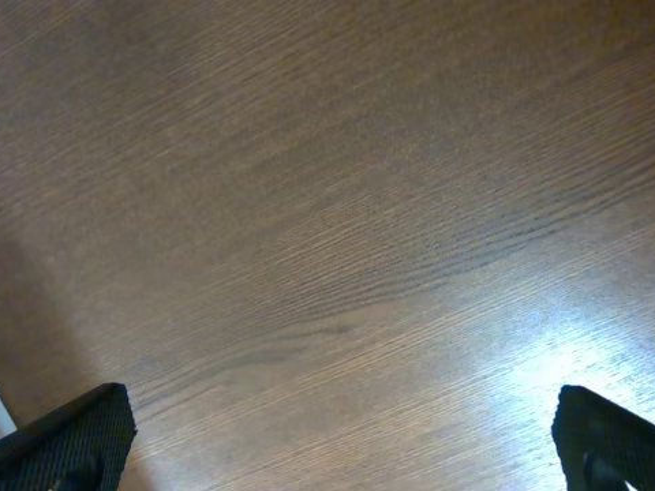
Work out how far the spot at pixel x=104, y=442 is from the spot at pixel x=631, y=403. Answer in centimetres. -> 35.5 cm
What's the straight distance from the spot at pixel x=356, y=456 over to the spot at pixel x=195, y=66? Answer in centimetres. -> 30.2 cm
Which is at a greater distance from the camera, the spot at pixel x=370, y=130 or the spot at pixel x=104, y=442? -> The spot at pixel x=370, y=130
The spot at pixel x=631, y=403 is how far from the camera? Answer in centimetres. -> 31.2 cm
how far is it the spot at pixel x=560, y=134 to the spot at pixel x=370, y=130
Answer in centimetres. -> 12.6 cm
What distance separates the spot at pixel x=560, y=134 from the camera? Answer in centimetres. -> 28.8 cm
